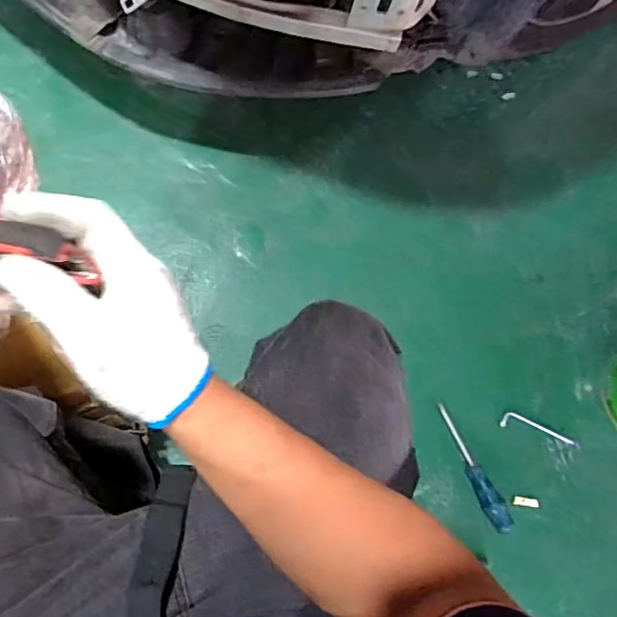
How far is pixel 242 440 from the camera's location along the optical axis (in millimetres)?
353

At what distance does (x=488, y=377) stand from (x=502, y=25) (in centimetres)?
48.4

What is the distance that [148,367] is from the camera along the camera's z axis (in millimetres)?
324

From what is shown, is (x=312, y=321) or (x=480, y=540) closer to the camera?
(x=312, y=321)

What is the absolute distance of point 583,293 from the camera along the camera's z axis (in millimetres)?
982

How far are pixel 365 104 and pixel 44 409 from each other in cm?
76.0

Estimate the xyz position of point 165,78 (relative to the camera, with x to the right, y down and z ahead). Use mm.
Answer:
(-217, -333, 816)

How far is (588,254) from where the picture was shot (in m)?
1.000

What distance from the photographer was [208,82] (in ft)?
2.695

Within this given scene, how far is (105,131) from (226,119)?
199 mm

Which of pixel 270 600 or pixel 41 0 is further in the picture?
pixel 41 0

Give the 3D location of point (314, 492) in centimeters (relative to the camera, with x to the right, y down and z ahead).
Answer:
(0.0, 11.8, 35.9)

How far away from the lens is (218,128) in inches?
37.37

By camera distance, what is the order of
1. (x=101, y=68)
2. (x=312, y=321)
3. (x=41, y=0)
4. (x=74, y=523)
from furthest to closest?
(x=101, y=68) → (x=41, y=0) → (x=312, y=321) → (x=74, y=523)

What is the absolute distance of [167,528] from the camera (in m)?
0.453

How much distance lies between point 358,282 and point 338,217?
0.364ft

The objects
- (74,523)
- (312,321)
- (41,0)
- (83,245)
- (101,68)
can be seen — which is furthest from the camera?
(101,68)

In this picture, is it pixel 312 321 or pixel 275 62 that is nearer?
pixel 312 321

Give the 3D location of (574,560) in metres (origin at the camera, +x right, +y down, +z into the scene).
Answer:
(0.370, 0.369, 0.880)

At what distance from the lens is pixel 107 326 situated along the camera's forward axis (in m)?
0.313

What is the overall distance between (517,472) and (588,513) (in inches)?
4.07

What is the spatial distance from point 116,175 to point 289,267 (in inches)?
12.64

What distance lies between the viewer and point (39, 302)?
0.955 feet
